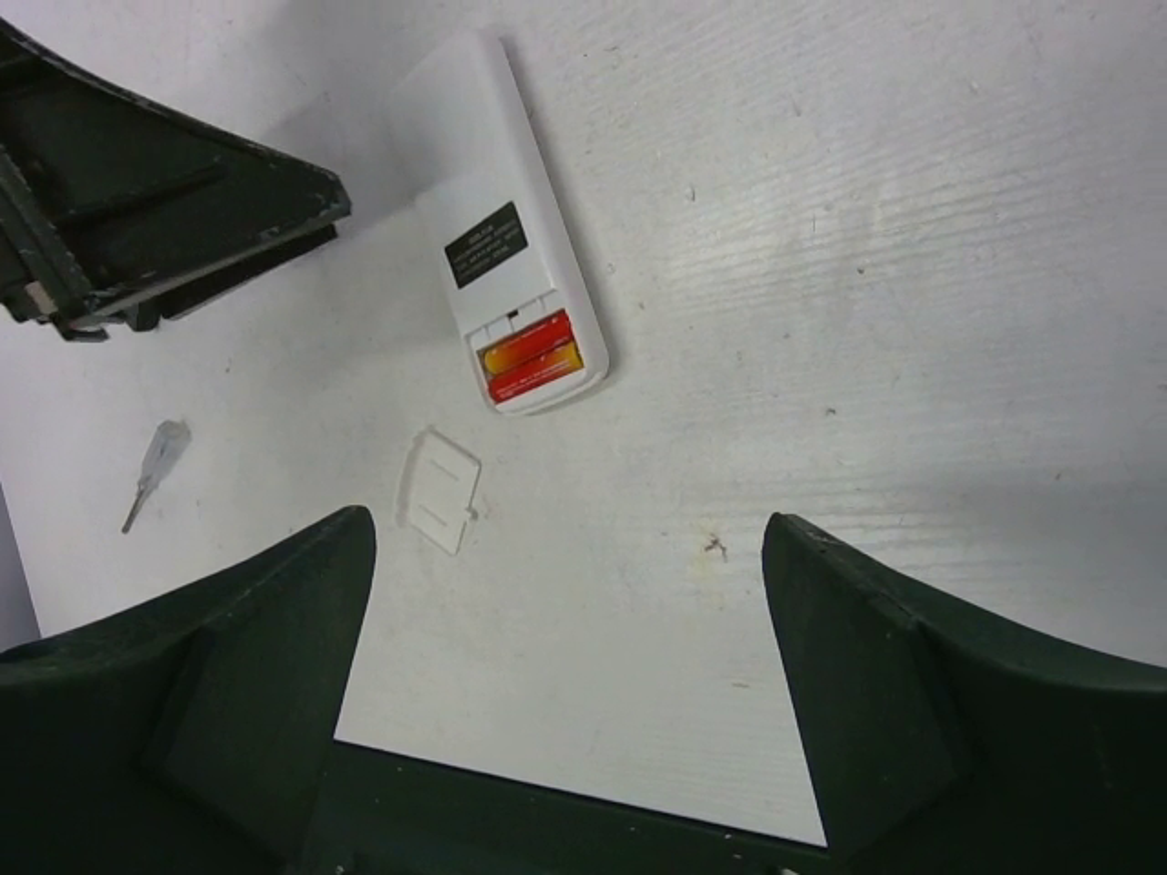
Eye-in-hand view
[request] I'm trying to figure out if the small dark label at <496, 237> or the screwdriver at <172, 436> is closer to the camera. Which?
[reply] The small dark label.
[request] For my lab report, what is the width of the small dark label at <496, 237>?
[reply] 0.7 in.
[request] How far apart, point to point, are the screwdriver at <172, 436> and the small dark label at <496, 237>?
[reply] 11.3 in.
